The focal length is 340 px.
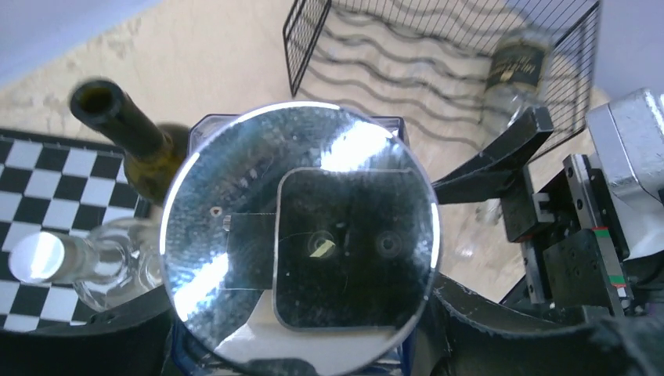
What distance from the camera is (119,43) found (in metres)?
0.53

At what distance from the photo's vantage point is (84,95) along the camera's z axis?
7.57 inches

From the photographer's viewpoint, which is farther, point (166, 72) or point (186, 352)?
point (166, 72)

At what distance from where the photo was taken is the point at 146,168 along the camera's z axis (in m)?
0.26

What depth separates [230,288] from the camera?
0.269 feet

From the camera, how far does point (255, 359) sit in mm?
80

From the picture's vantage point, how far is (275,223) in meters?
0.09

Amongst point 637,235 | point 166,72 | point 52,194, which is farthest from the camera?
point 166,72

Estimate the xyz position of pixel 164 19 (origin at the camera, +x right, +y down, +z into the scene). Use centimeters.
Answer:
(-28.4, -27.9, 54.5)

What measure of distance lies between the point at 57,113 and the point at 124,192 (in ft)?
0.58

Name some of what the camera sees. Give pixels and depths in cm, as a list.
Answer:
- dark label (517, 70): 46.9 cm

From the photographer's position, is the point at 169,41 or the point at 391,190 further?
the point at 169,41

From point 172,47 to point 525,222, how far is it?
0.56 m

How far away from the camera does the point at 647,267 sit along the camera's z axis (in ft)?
0.61

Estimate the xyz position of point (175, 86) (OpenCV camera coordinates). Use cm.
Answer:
(-25.0, -16.1, 51.5)

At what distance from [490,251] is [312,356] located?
1.538ft

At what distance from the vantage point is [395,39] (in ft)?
1.87

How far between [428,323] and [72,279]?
259 millimetres
